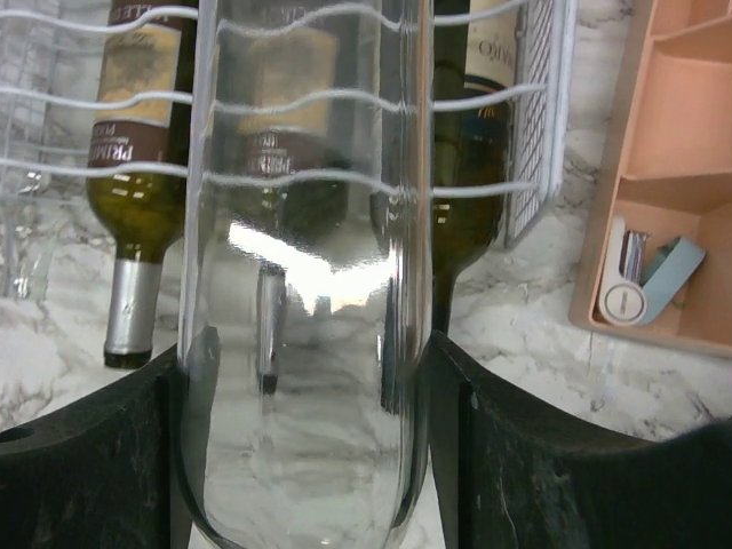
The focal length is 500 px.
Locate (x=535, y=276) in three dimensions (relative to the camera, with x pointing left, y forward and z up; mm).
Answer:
(-106, 318, -1)

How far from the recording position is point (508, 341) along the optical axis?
0.317m

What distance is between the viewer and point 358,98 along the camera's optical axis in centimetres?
13.8

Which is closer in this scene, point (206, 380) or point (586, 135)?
point (206, 380)

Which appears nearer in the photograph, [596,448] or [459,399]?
[596,448]

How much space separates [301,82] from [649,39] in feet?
0.783

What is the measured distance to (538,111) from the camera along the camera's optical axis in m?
0.202

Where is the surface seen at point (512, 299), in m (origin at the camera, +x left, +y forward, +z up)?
(-0.092, 0.319, -0.016)

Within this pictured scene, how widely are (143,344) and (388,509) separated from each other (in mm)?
235

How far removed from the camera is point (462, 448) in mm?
99

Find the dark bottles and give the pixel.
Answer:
(135, 126)

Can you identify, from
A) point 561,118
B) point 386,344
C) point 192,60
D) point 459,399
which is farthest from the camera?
point 192,60

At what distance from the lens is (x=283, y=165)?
131 mm

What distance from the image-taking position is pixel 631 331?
261mm

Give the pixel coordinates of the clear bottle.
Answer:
(309, 286)

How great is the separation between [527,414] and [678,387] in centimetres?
27.1

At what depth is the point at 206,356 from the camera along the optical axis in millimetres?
116

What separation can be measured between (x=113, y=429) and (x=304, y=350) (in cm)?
5.0

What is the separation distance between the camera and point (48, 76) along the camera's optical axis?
15.14 inches
